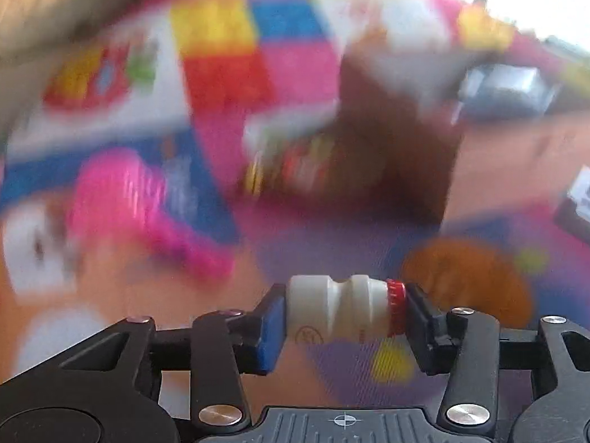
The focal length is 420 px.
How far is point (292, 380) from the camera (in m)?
0.185
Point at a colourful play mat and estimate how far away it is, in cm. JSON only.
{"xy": [162, 292], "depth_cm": 22.2}
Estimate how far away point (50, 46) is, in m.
0.931
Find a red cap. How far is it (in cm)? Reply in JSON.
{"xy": [396, 308], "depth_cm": 12.7}
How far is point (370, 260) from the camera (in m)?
0.254
